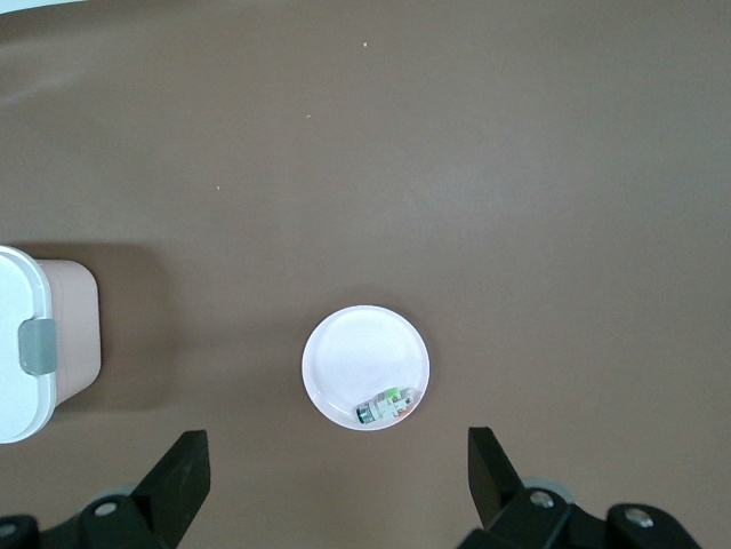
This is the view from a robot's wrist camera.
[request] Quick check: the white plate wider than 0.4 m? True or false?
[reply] False.
